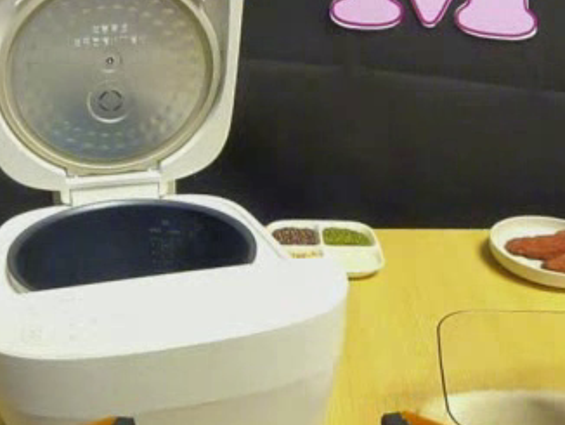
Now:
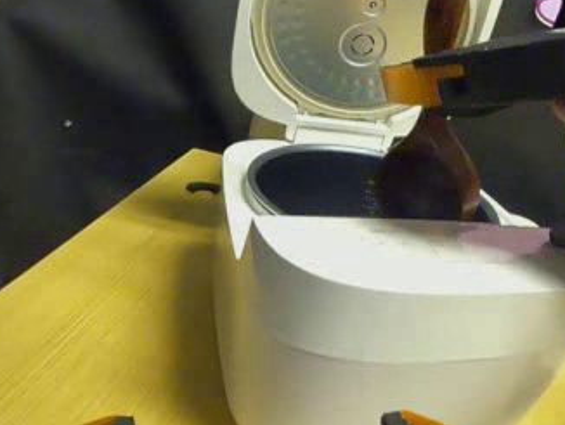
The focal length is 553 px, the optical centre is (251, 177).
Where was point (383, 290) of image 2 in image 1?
[73, 362]
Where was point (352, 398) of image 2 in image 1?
out of view
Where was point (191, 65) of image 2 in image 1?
hidden
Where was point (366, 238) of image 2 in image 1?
[63, 312]
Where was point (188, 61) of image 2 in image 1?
hidden
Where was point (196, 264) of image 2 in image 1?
hidden
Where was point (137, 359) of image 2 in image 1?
out of view
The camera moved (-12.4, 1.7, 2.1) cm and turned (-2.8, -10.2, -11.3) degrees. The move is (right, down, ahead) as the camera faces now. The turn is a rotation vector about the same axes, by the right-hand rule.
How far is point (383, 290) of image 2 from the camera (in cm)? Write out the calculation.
Match in image 1: (73, 362)
Lens distortion: too large to triangulate
Depth by eye ≈ 25.3 cm
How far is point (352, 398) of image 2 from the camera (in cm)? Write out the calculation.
Match in image 1: out of view, so can't triangulate
Depth by eye ≈ 28.3 cm
